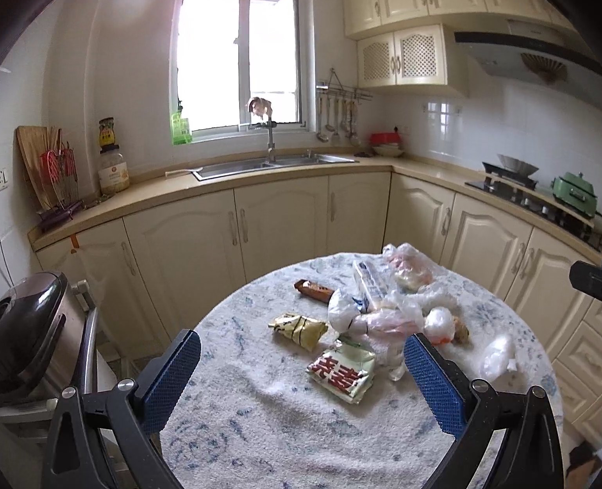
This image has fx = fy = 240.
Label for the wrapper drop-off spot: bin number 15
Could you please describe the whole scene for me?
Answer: This is a kitchen with cream-coloured cabinets and a curved countertop running beneath a bright window. In the foreground is a round table covered with a blue and white patterned cloth, with wrappers and plastic bags scattered on it. Two gripper fingers with blue textured pads reach in from the bottom of the view.
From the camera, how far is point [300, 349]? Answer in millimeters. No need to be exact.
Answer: 335
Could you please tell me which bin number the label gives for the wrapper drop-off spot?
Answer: The label gives bin number 15.
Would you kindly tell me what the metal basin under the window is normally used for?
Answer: It is a sink, normally used for washing dishes, food and hands.
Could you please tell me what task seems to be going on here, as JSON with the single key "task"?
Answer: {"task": "clearing wrappers and plastic bags off the table"}
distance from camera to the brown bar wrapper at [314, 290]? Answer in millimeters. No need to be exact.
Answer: 430
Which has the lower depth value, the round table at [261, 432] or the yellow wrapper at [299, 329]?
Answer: round table
